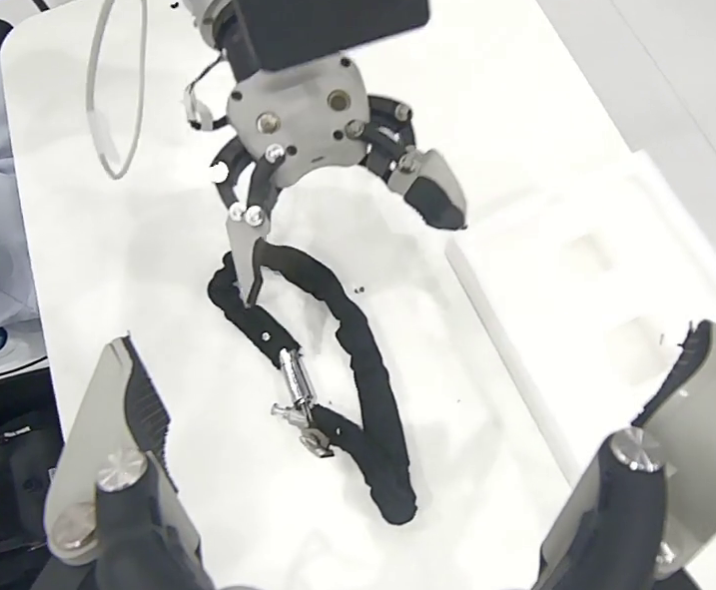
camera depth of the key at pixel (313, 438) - 399 mm
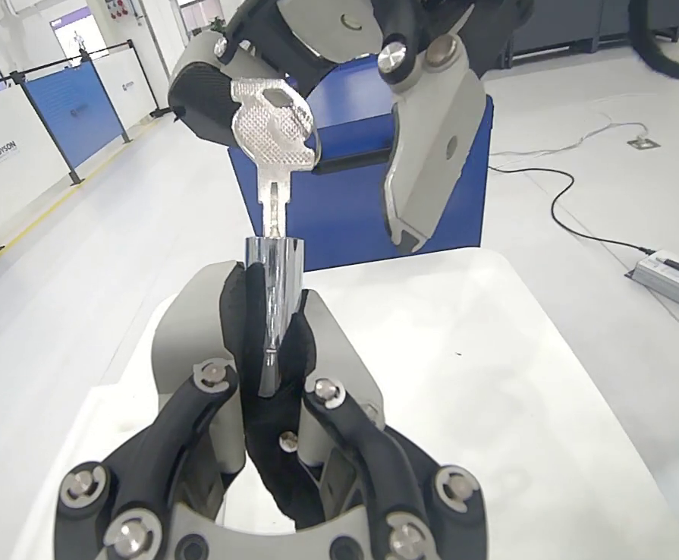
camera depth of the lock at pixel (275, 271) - 109 mm
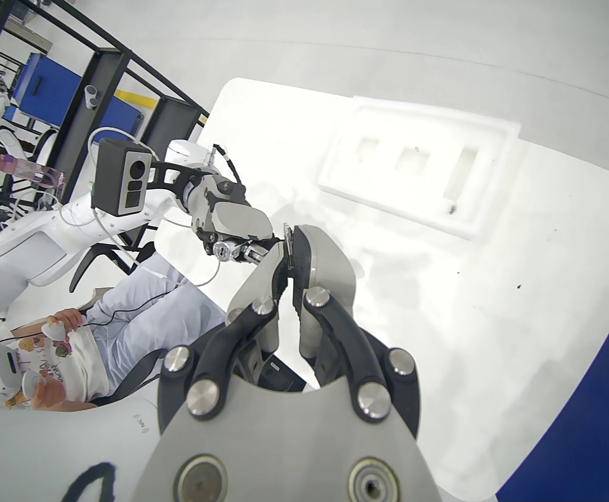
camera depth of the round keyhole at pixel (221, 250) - 207 mm
